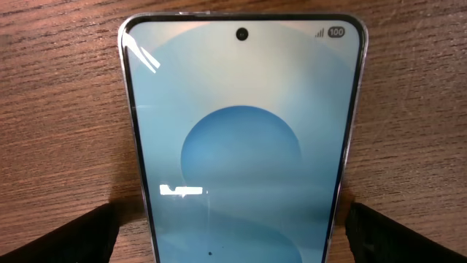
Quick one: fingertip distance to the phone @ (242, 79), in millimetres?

54

